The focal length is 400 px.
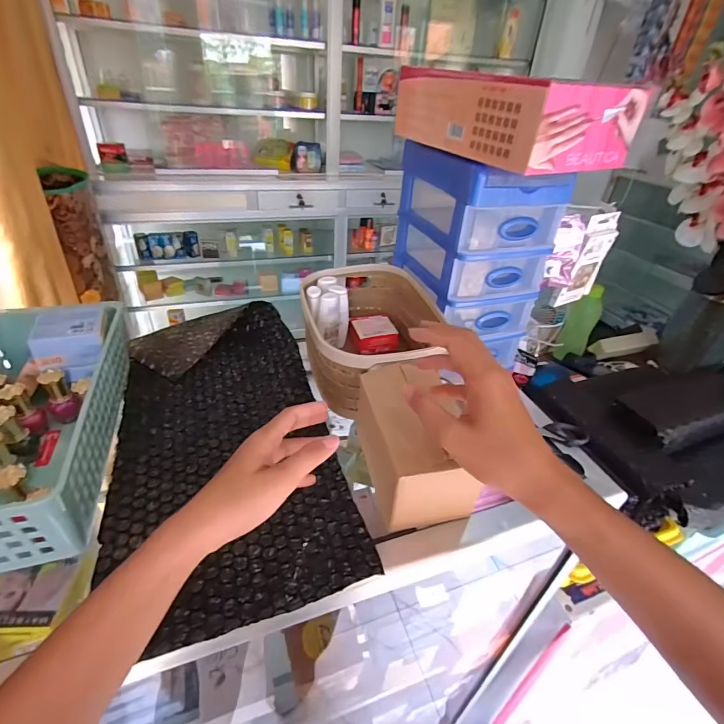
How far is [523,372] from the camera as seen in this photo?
70.0cm

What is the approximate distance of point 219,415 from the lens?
0.461 metres

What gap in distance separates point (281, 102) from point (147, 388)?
154.0cm

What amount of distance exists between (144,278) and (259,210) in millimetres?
578

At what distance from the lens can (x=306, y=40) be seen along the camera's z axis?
1.491 metres

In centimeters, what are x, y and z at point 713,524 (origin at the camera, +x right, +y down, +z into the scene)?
(48.0, 22.2, 55.3)

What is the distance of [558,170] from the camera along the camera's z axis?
36.0 cm

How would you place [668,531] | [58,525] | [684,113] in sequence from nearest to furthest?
[58,525] → [668,531] → [684,113]

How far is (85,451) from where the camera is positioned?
348 millimetres

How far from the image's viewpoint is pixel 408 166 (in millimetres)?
509

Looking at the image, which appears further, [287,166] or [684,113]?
[287,166]

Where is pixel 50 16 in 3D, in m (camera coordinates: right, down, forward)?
(-0.933, -1.036, 1.210)

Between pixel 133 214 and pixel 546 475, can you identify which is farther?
pixel 133 214

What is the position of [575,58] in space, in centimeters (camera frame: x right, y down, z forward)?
(96.3, -137.2, 182.6)

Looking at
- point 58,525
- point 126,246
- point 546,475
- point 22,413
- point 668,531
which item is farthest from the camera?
point 126,246

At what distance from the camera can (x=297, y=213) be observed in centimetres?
165.4

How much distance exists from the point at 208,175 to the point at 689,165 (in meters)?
1.555

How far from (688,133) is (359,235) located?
4.005ft

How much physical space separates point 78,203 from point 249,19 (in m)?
0.889

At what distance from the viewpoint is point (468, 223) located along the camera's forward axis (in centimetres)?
42.7

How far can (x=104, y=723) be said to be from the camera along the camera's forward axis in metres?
0.406

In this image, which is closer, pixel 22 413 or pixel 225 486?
pixel 225 486

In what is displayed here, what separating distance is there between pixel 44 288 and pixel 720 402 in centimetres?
138.3
